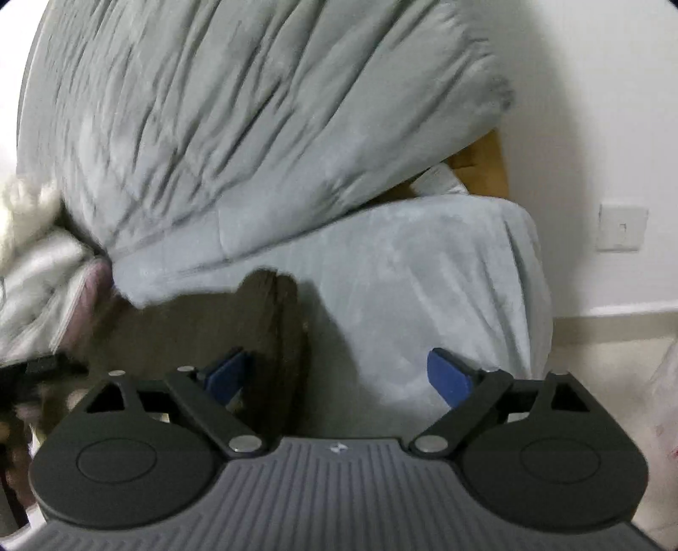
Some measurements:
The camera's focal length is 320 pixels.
Question: The spot at x=410, y=523 and the spot at x=145, y=485: distance in m? Round it.
Answer: It's about 0.04 meters.

Question: Estimate the extra distance from the camera to the spot at x=500, y=438 compared with the spot at x=234, y=537. (Unit: m) Round it.
Answer: 0.02 meters, approximately.

Question: How far does the spot at x=572, y=439 lie from the point of view of this shot in m? Round it.
Answer: The camera is 0.05 meters from the spot at x=572, y=439.

